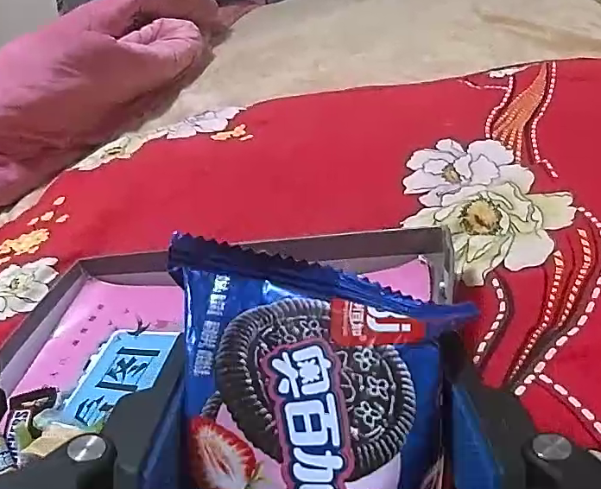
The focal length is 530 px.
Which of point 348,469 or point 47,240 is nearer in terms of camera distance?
point 348,469

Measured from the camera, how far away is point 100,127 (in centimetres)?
90.4

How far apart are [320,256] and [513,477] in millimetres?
269

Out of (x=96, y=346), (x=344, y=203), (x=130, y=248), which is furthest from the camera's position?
(x=130, y=248)

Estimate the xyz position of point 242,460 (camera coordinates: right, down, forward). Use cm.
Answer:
(-1.1, 4.0, 9.3)

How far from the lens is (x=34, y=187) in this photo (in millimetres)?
804

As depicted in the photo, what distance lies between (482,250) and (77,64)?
76.0 cm

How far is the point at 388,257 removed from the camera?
319mm

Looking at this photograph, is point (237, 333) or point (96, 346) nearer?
point (237, 333)

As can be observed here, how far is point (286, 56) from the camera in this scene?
989 millimetres

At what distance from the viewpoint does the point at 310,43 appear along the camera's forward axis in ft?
3.38

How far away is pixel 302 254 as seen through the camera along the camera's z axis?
1.123 feet

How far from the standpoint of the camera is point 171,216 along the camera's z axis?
0.50 metres

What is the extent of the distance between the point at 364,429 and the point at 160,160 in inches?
22.36

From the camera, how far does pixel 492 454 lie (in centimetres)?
7.7

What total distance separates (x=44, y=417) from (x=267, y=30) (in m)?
1.25

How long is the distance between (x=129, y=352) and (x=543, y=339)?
0.844 ft

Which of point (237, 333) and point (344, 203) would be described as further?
point (344, 203)

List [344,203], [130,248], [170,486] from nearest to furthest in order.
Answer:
[170,486], [344,203], [130,248]

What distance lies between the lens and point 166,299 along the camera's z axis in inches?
14.90

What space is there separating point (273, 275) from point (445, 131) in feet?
1.32

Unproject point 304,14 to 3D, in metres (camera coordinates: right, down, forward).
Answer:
(0.007, -0.643, 1.389)

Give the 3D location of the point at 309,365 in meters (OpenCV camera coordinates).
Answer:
(0.002, 0.023, 0.099)
